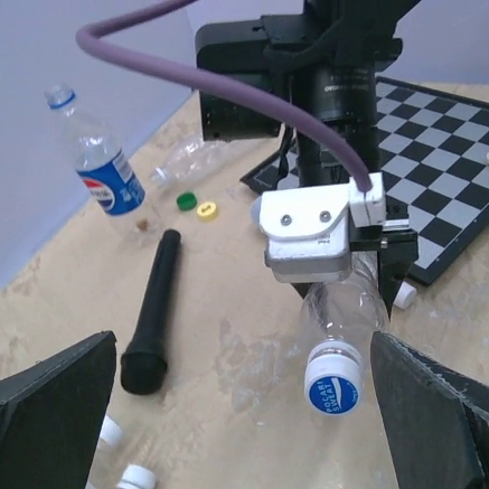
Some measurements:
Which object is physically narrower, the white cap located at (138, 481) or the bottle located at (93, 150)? white cap
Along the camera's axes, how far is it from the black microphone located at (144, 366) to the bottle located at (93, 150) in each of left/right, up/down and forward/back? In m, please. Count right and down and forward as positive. (-0.079, -0.238, 0.065)
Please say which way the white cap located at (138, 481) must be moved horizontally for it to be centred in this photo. right
